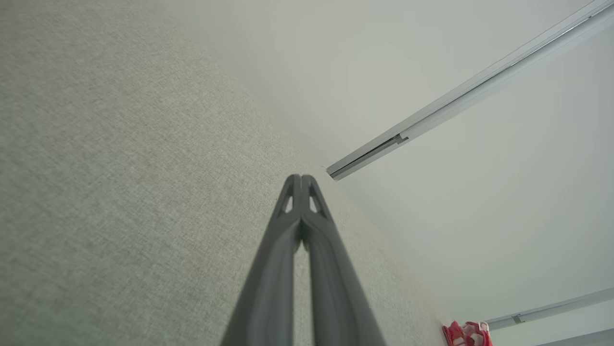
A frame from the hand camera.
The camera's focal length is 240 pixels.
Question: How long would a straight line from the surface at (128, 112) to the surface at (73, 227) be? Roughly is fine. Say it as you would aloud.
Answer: ten centimetres

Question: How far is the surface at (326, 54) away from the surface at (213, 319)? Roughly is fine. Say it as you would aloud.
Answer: sixty-one centimetres

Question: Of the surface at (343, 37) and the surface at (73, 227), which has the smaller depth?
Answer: the surface at (73, 227)

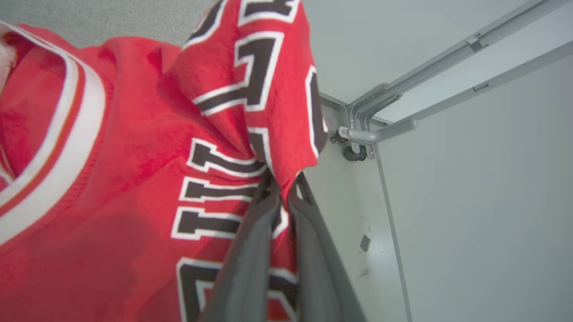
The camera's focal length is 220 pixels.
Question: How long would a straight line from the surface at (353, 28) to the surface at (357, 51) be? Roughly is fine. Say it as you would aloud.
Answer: nine centimetres

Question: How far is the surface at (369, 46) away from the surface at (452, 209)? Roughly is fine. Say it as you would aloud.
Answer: fifty-four centimetres

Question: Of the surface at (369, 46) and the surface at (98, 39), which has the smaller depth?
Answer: the surface at (98, 39)

